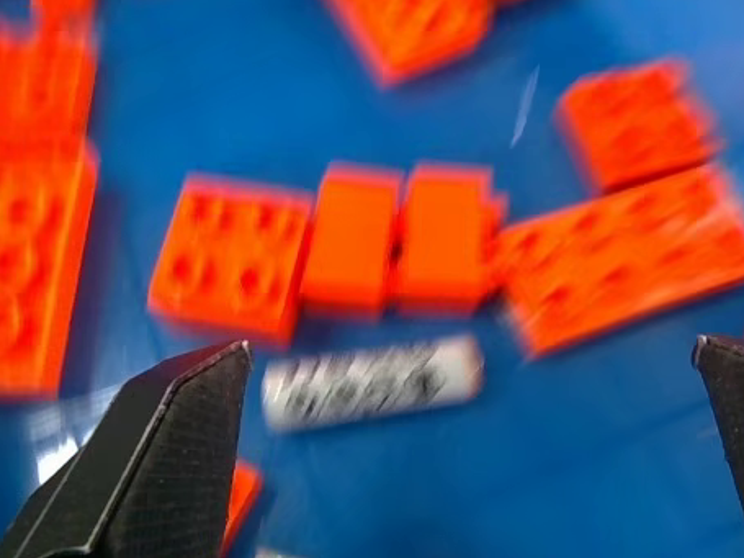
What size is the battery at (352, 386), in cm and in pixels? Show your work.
Actual span ≈ 5.2 cm
Endpoints: (263, 399), (483, 367)
Span in pixels = sqrt((483 - 263)^2 + (399 - 367)^2) = 222 px
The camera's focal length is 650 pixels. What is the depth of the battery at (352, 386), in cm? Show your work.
Depth = focal length * actual span / span in pixels = 650 * 5.2 / 222 = 15.2 cm
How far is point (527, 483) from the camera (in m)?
0.15
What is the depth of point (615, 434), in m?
0.15
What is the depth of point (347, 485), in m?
0.14
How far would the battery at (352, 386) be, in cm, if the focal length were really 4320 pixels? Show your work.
Depth = focal length * actual span / span in pixels = 4320 * 5.2 / 222 = 101.2 cm
